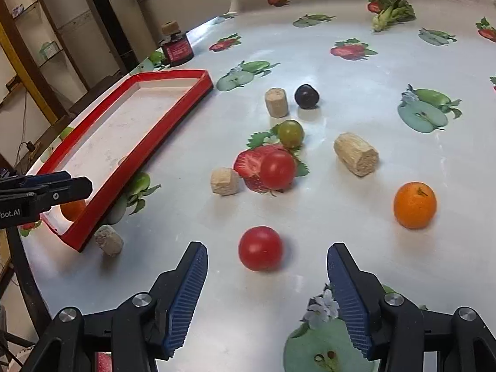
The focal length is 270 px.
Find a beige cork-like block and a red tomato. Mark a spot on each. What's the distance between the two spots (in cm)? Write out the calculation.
Beige cork-like block: pixel (358, 155), depth ≈ 21.0 cm
Red tomato: pixel (259, 243), depth ≈ 17.6 cm
Offset in the image plane ≈ 10.2 cm
Depth offset = 21.0 − 17.6 = 3.4 cm
Straight-line distance = √(offset in the image plane² + depth offset²) = √(10.2² + 3.4²) = 10.8 cm
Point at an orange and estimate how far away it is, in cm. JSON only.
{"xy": [414, 200], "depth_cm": 16.9}
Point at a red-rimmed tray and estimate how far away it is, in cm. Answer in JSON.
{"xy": [105, 149], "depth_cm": 34.7}
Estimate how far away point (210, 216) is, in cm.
23.2
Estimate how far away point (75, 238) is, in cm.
22.3
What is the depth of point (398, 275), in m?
0.163
